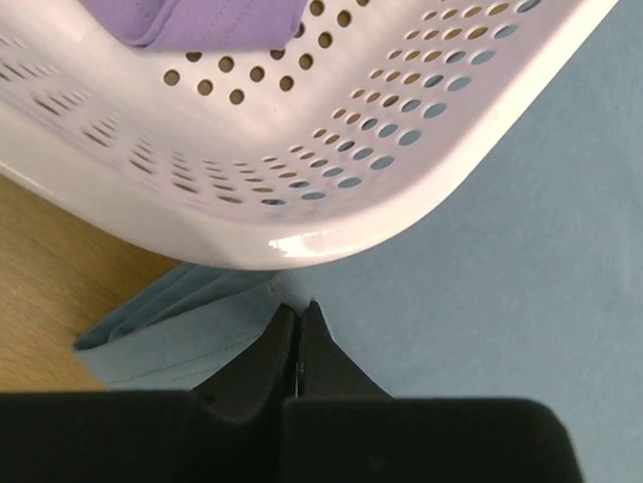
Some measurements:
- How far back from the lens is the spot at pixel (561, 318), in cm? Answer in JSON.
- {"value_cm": 28}
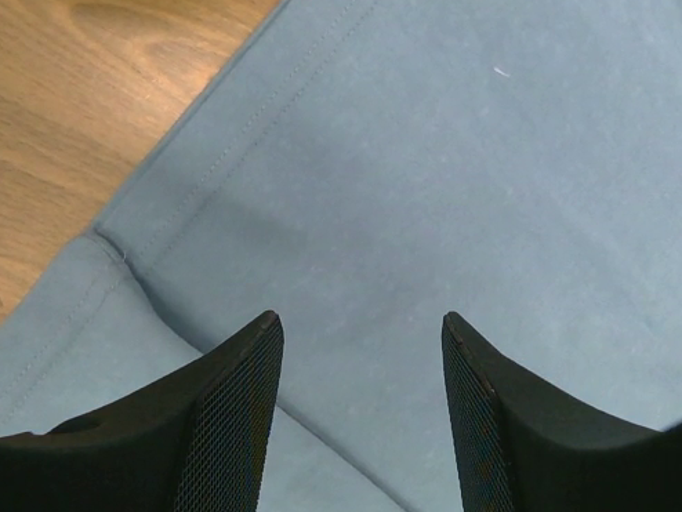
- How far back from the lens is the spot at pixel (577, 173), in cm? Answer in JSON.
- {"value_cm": 23}
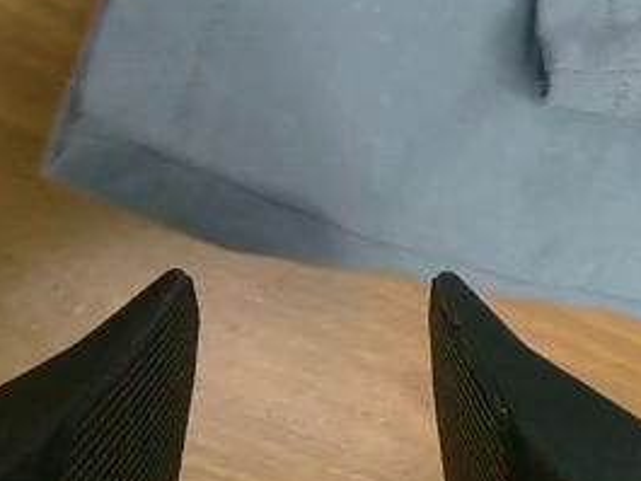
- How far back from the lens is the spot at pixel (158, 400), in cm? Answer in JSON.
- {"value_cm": 12}
